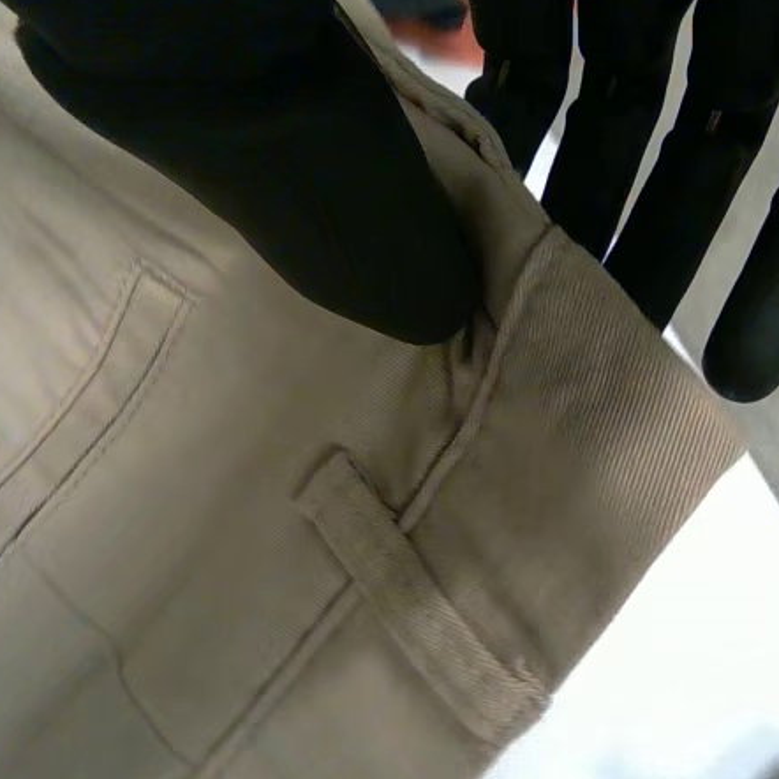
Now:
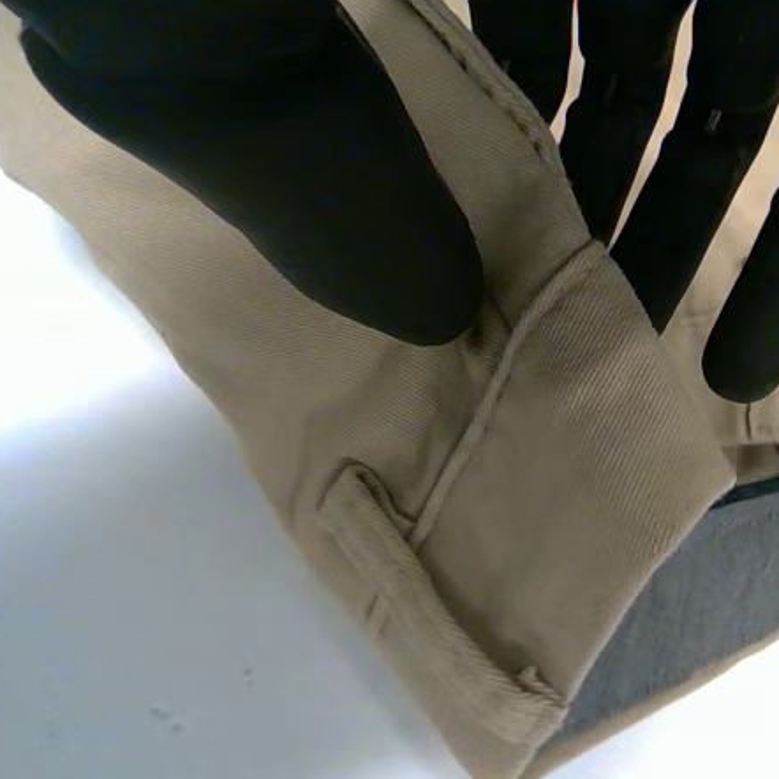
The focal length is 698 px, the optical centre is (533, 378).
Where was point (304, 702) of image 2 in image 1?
out of view
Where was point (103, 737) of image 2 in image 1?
out of view
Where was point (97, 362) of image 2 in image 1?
out of view
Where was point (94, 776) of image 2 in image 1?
out of view
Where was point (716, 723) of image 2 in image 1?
out of view
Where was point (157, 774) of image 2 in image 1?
out of view
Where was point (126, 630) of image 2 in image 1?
out of view
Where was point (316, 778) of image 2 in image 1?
out of view
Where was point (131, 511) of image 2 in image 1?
out of view
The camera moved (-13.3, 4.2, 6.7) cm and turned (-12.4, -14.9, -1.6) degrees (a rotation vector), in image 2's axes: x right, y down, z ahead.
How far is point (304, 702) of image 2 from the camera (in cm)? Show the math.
Same point in image 1: out of view, so can't triangulate
Depth by eye ≈ 15.0 cm
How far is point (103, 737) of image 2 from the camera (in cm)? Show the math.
Same point in image 1: out of view, so can't triangulate
Depth by eye ≈ 13.3 cm
